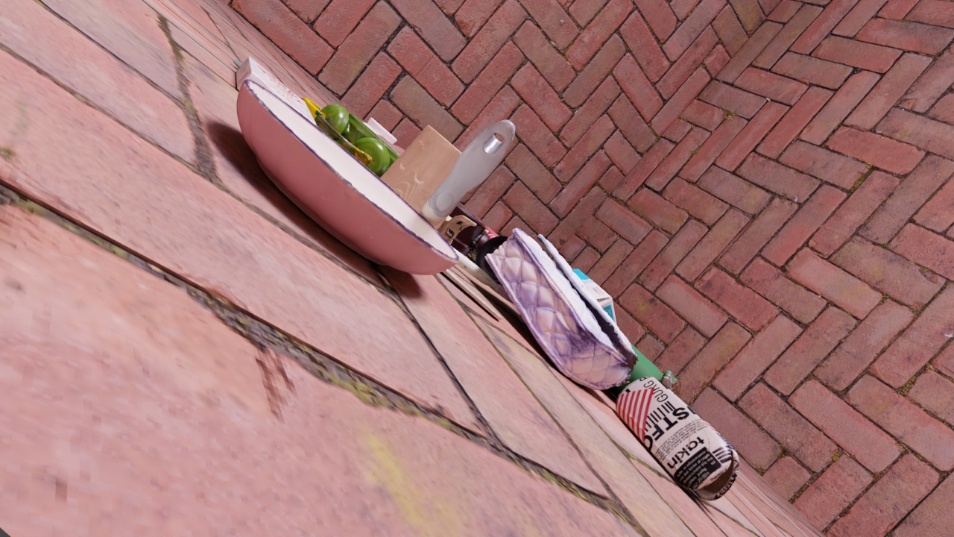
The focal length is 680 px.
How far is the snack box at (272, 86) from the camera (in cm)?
78.0
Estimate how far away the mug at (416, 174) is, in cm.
75.3
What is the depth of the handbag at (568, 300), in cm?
79.4
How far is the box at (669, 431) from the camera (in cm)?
72.8
